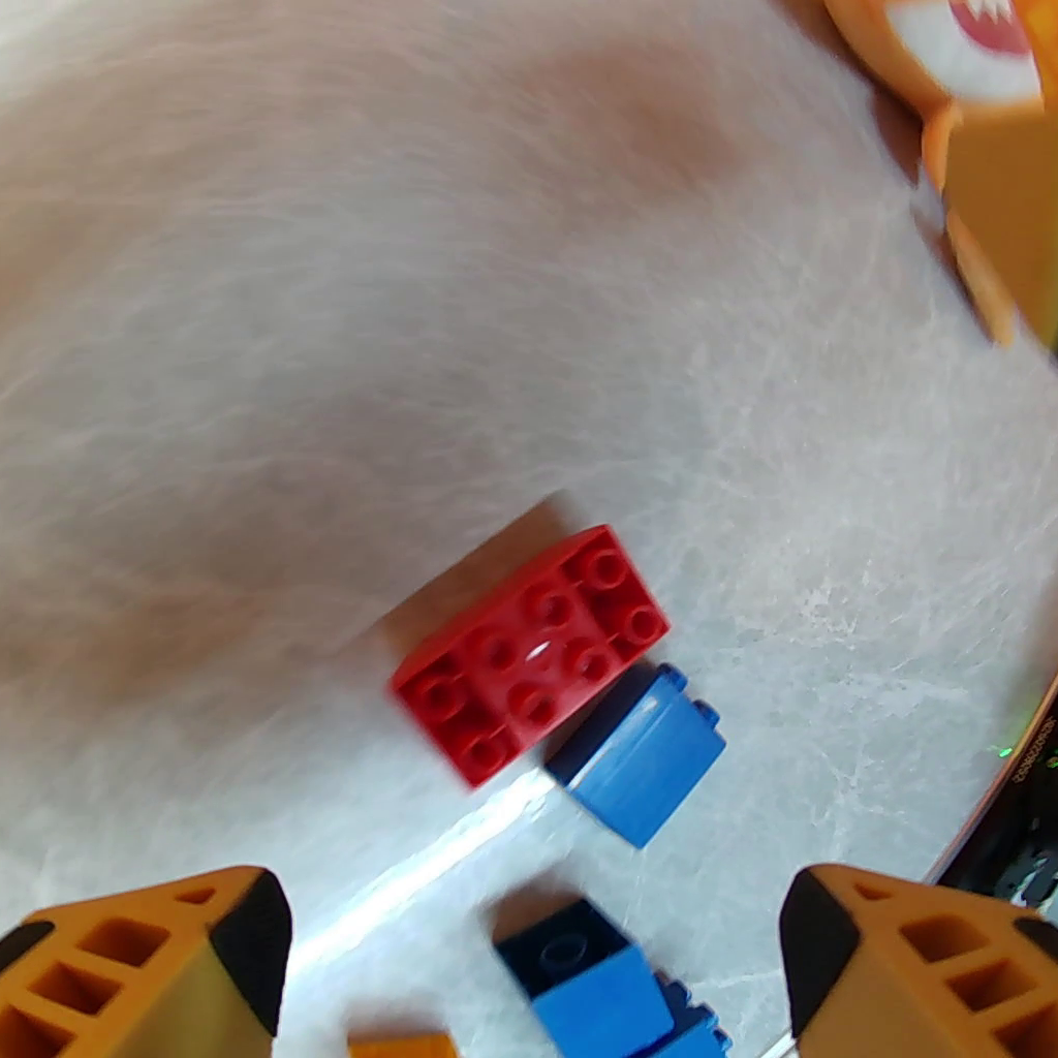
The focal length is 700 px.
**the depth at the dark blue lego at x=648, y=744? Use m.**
0.170 meters

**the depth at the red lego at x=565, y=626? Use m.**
0.156 meters

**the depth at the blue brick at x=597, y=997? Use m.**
0.147 meters

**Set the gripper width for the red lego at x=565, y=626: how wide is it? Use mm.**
33 millimeters

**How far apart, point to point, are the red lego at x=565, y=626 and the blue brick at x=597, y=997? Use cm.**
9.7 centimeters

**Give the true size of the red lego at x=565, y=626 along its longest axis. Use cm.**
6.2 centimeters

